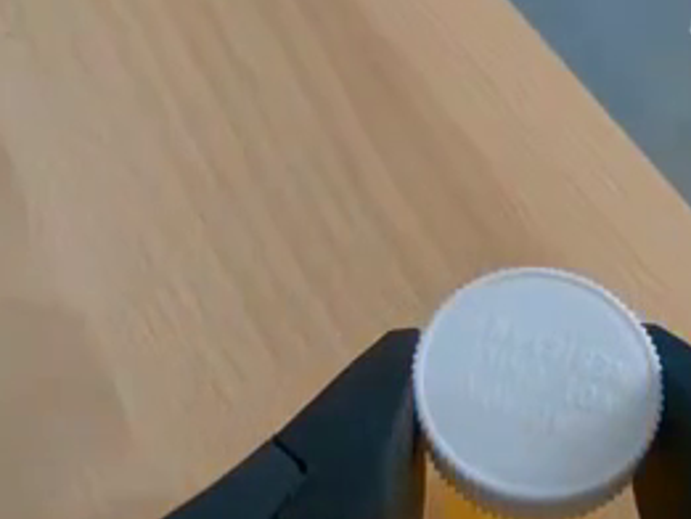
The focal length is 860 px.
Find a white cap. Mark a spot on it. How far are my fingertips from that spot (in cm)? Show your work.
Where the fingertips would meet: at (534, 360), depth ~ 10.9 cm
White cap: at (533, 401), depth ~ 8.8 cm
Forward = object depth - fingertip depth = 8.8 - 10.9 = -2.1 cm
Right of the fingertips ~ -0.2 cm
Down from the fingertips ~ 0.1 cm
Total distance = sqrt(forward**2 + right**2 + down**2) = sqrt((-2.1)**2 + (-0.2)**2 + 0.1**2) = 2.1 cm
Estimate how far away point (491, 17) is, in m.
0.205
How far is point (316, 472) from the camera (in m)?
0.068
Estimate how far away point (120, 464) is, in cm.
14.0
